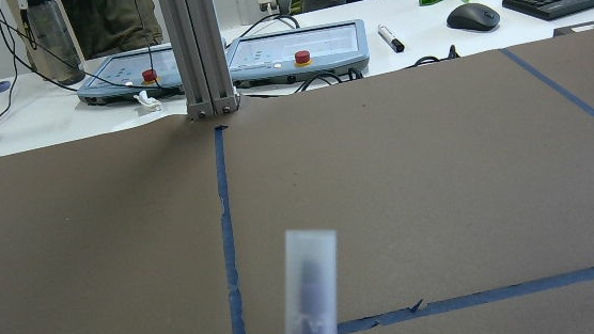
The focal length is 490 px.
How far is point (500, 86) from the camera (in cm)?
59.9
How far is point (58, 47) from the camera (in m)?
1.133
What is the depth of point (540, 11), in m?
1.001
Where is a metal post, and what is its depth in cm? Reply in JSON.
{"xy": [189, 20], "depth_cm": 58.2}
